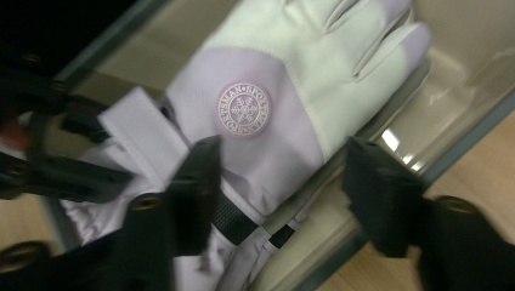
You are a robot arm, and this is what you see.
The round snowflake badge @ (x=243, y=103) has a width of 2.5 cm.
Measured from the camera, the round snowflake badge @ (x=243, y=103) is 12.6 cm away.
